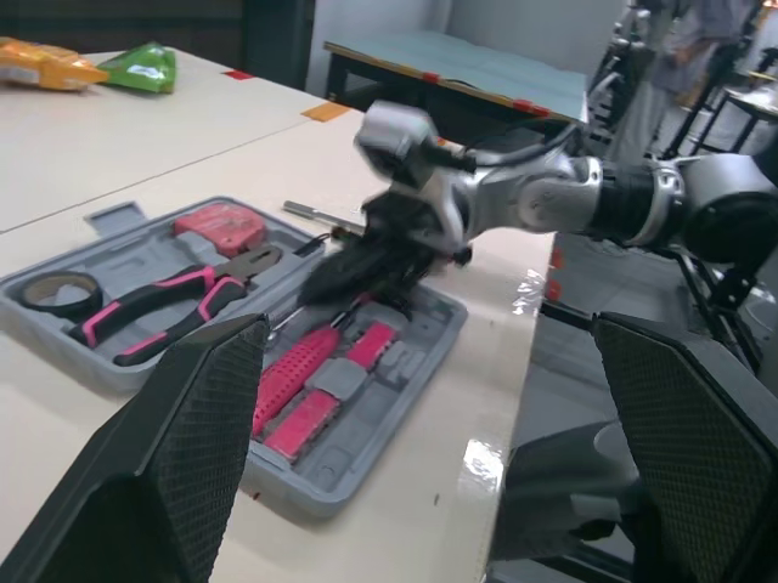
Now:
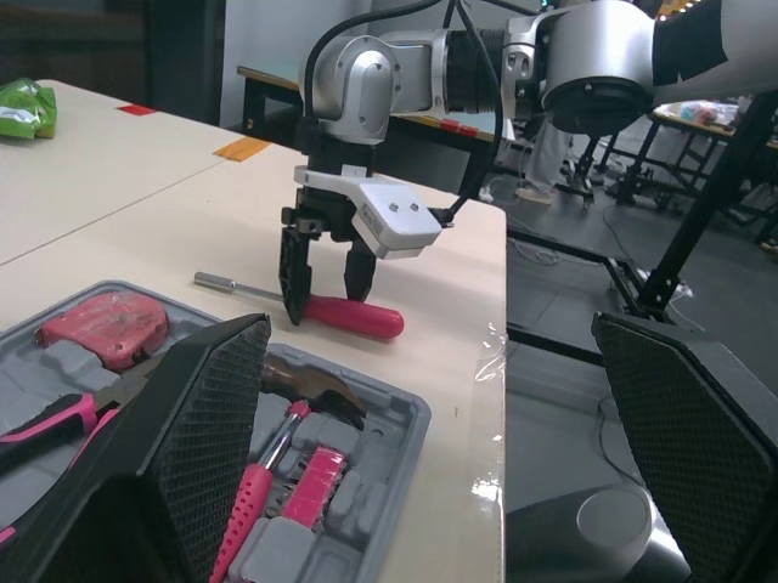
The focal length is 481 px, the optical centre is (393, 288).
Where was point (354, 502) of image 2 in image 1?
[399, 360]
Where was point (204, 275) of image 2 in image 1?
[292, 203]
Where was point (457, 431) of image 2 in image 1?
[490, 337]
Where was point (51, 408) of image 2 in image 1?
[184, 271]
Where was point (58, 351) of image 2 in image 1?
[187, 238]
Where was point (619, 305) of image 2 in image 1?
[688, 303]
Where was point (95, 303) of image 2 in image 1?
[212, 209]
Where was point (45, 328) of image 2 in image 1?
[177, 222]
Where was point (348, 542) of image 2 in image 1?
[391, 386]
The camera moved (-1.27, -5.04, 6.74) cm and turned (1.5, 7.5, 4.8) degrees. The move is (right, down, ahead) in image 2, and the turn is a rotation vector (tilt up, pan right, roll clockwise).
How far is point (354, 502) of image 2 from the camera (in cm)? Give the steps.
In image 1: (399, 360)
Lens distortion: small
With the camera's turn undone = (399, 360) rotated by (-1.5, -7.5, -4.8) degrees = (342, 375)
Parallax in y = 375 - 502 = -127 px
Pixels from centre = 375 - 288 = 87 px
Depth = (focal length * move down - pixels from centre * move ahead) / parallax = (481 * (-5.04) - 87 * 6.74) / (-127) = (-2424.24 - 586.38) / (-127) = -3010.62 / (-127) = 23.7 cm
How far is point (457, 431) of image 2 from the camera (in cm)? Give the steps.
In image 1: (490, 337)
Lens distortion: small
With the camera's turn undone = (490, 337) rotated by (-1.5, -7.5, -4.8) degrees = (430, 343)
Parallax in y = 343 - 431 = -88 px
Pixels from centre = 343 - 288 = 55 px
Depth = (focal length * move down - pixels from centre * move ahead) / parallax = (481 * (-5.04) - 55 * 6.74) / (-88) = (-2424.24 - 370.7) / (-88) = -2794.94 / (-88) = 31.8 cm
